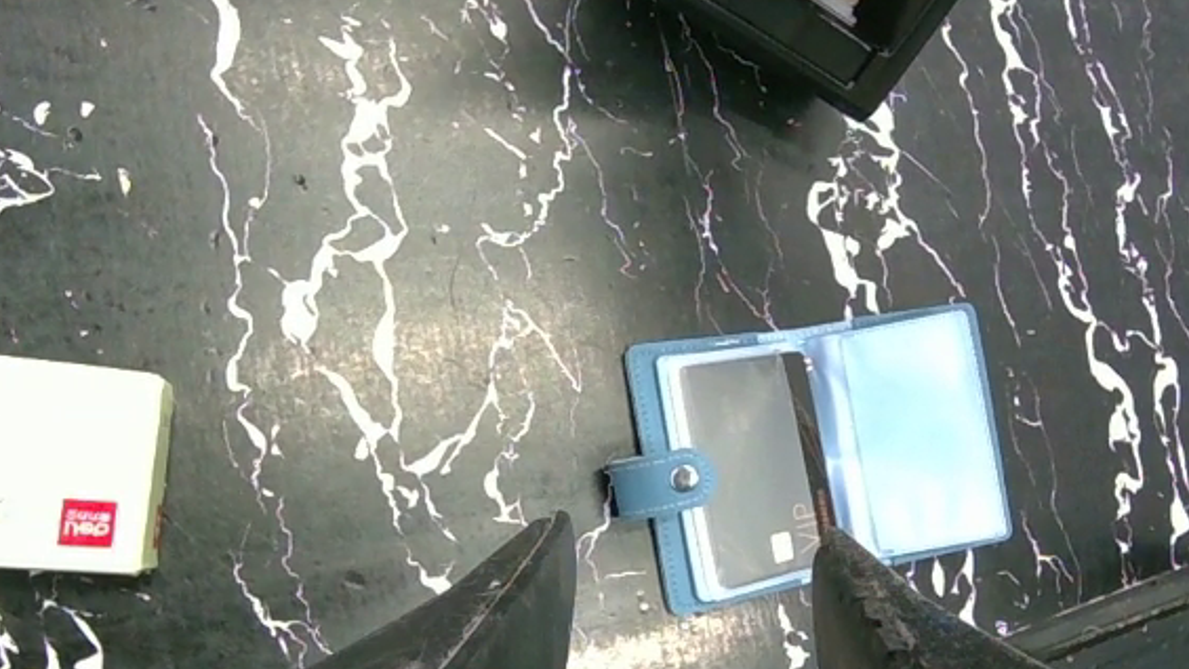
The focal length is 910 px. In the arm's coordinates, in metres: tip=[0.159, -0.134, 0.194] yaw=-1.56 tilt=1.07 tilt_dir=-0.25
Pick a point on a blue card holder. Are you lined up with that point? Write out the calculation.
Blue card holder: pixel (899, 381)
Spot straight below the gripper: (458, 546)
Gap right in the picture ≈ 0.169 m
Gap up in the picture ≈ 0.067 m
Picture right, in the arm's axes = (cos(yaw), sin(yaw)) = (cos(-1.56), sin(-1.56)) = (0.011, -1.000)
Picture up, in the arm's axes = (-sin(yaw), cos(yaw)) = (1.000, 0.011)
Move = gap right × picture right + gap up × picture up = 0.169 × (0.011, -1.000) + 0.067 × (1.000, 0.011) = (0.069, -0.168) m
Target = tip + move = (0.159, -0.134) + (0.069, -0.168) = (0.228, -0.302) m
Distance to move = √(0.069² + (-0.168)²) = 0.182 m
Lined up (within 0.02 m)? 0.182 ≥ 0.02, so no
